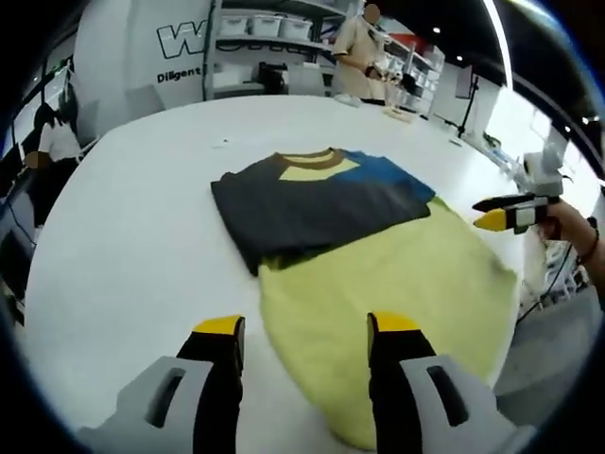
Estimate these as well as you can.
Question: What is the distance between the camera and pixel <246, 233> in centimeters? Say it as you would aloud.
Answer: eighteen centimetres

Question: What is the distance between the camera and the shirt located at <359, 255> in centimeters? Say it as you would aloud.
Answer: twenty centimetres

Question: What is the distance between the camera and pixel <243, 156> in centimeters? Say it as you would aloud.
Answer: thirty-two centimetres

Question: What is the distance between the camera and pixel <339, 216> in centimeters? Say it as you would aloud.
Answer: twenty-three centimetres

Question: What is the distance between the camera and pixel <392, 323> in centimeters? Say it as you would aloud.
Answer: nine centimetres

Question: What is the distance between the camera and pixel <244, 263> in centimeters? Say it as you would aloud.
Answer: eighteen centimetres

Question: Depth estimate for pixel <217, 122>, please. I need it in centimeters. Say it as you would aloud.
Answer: forty-six centimetres

